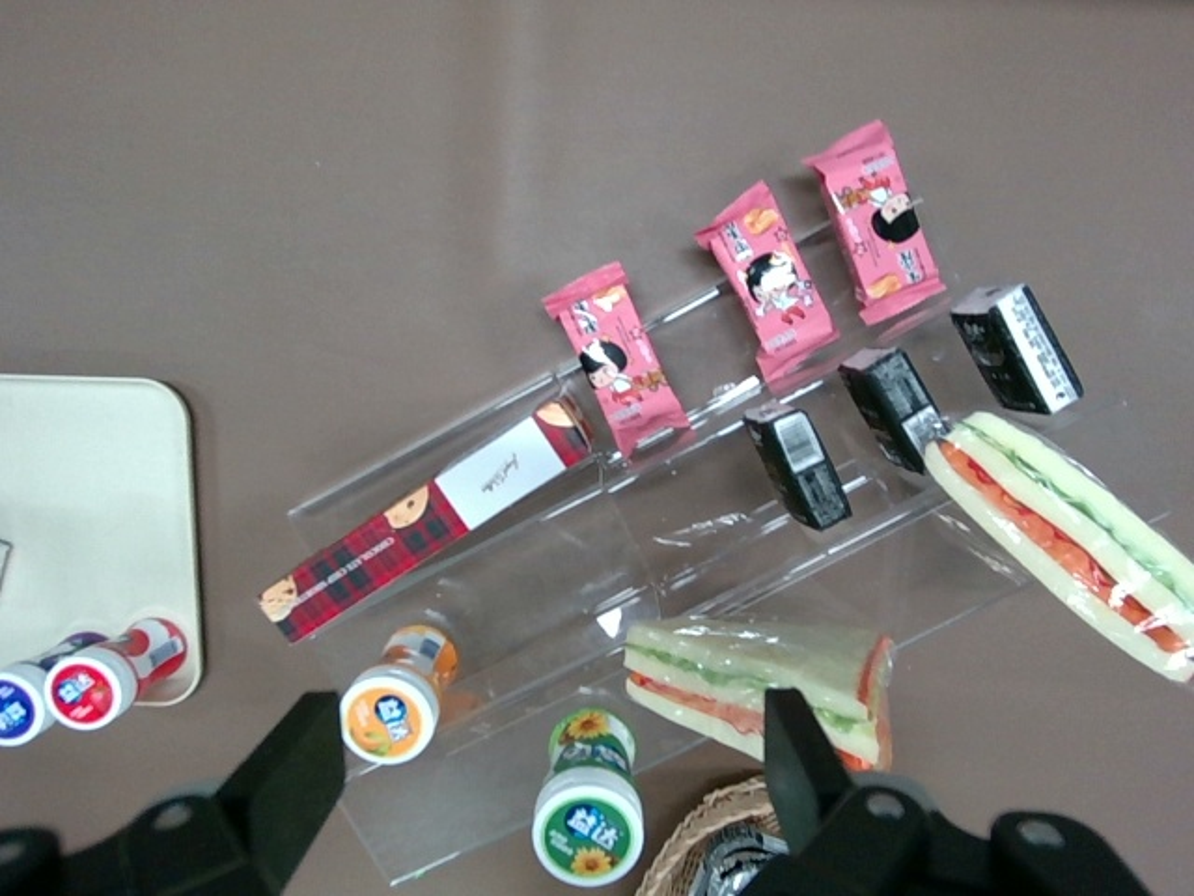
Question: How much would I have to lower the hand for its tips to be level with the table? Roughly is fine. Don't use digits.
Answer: forty centimetres

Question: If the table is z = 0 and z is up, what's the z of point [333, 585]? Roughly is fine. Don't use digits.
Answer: eleven centimetres

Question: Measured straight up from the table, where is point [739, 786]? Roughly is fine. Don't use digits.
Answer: two centimetres

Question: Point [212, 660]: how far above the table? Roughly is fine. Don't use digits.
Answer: zero centimetres

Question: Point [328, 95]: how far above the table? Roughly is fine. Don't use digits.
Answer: zero centimetres

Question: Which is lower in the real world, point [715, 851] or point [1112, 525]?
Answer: point [715, 851]

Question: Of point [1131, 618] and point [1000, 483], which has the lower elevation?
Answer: point [1000, 483]

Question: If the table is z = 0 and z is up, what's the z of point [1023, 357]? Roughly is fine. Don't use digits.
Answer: fourteen centimetres

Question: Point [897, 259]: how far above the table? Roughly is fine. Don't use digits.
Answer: six centimetres

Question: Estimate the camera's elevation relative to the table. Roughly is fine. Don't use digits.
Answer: fifty-five centimetres

